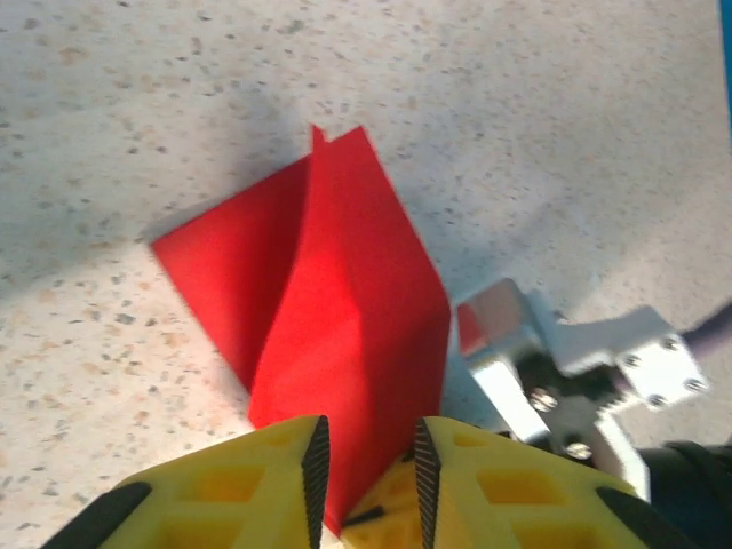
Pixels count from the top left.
[INFO] the paper near (x=343, y=286) distance from the point at (x=275, y=53) (inches): 3.6
[INFO] the paper near (x=343, y=286) z-depth (inches): 7.0
[INFO] the point at (x=114, y=375) distance to camera (inches): 5.5
[INFO] depth reading for the point at (x=544, y=321) (inches): 5.2
